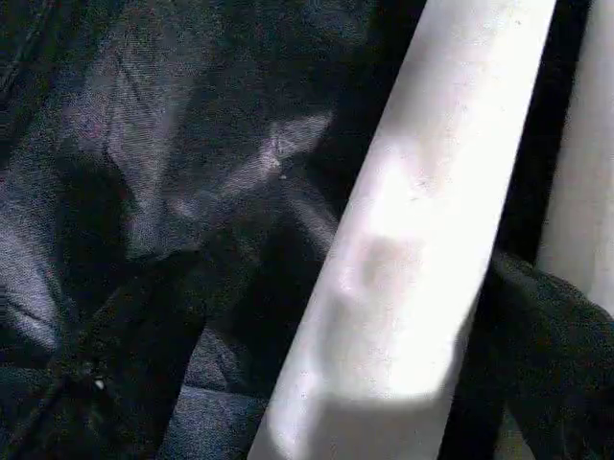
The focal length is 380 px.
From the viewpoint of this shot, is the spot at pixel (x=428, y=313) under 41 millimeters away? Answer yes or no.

No

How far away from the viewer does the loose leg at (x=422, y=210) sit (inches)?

About 3.2 inches

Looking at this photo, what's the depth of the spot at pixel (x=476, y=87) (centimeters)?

About 8.7 centimeters

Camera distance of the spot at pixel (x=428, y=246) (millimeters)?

About 80 millimeters

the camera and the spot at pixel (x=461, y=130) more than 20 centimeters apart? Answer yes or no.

No

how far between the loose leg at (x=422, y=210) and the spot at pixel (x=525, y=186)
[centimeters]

About 5.6 centimeters

